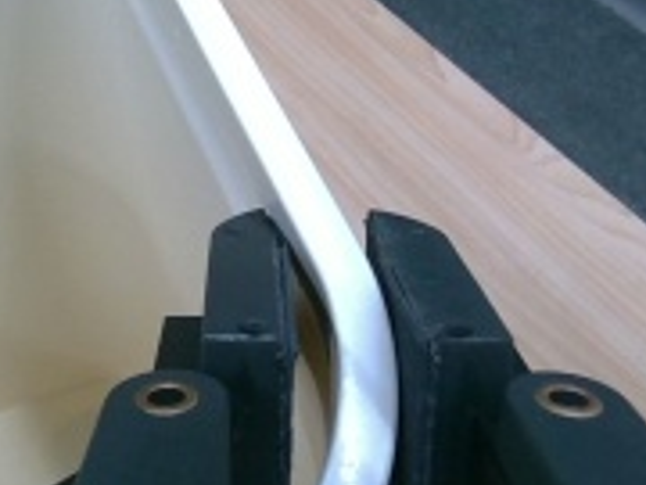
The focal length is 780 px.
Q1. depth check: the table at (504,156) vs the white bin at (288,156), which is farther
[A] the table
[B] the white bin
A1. A

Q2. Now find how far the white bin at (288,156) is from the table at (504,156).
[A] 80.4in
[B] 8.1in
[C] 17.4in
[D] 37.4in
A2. C

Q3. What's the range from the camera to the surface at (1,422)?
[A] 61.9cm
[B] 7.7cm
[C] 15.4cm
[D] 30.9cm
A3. D

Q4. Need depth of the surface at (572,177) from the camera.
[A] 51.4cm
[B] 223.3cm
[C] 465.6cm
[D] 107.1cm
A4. A

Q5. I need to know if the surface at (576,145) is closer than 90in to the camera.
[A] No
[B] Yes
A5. B

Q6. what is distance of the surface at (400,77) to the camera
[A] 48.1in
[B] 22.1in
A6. B

